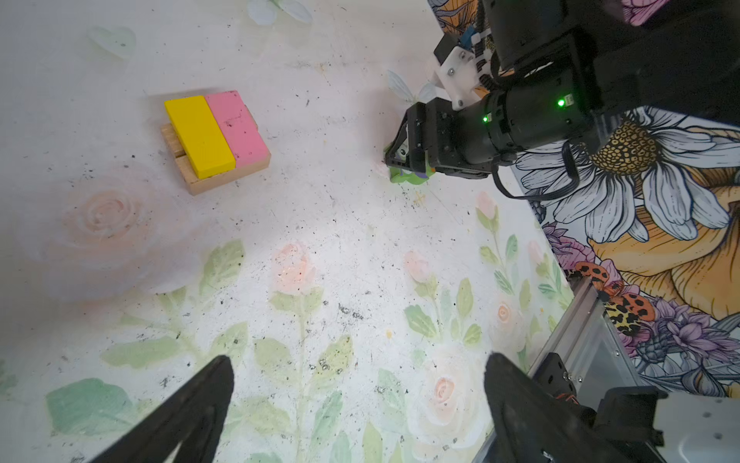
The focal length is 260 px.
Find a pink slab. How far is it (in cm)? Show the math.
Position in the image: (237, 126)
Endpoints: (222, 92), (253, 162)
Apparent span = √((253 - 222)² + (162 - 92)²) = 77 px
Real span ≈ 6.4 cm
Depth = focal length · real span / apparent span = 260 · 6.4 / 77 = 21.6 cm
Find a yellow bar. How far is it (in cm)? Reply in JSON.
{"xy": [191, 116], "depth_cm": 21.3}
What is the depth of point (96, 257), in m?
0.198
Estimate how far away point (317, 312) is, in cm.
26.2
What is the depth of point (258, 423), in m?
0.217
